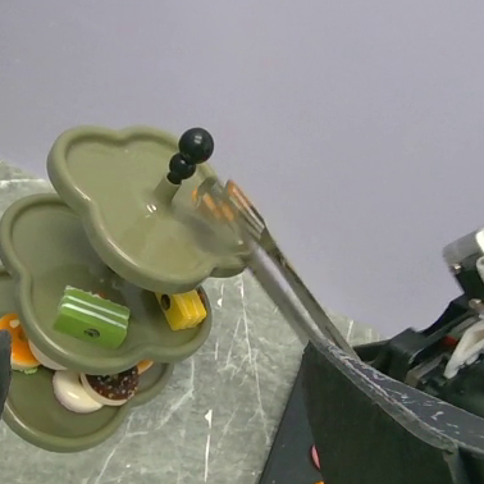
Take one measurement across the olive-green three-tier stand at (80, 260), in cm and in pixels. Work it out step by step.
True size: about 24.1 cm
Endpoints: (8, 209), (200, 346)
Size in the image = sqrt((200 - 8)^2 + (346 - 209)^2) = 236 px
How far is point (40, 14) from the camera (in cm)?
60.1
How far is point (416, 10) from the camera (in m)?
0.545
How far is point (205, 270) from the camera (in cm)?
41.4
